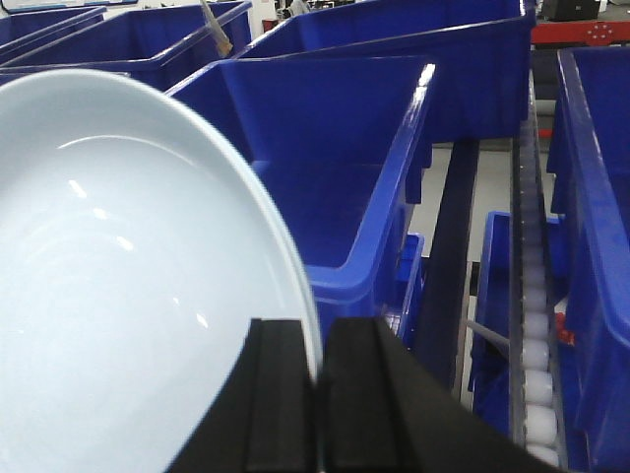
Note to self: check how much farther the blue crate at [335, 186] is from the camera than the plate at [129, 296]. roughly 57.6 cm
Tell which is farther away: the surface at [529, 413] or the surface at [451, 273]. the surface at [451, 273]
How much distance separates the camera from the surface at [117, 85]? roughly 14.9 cm
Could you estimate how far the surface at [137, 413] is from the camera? roughly 16.8 cm
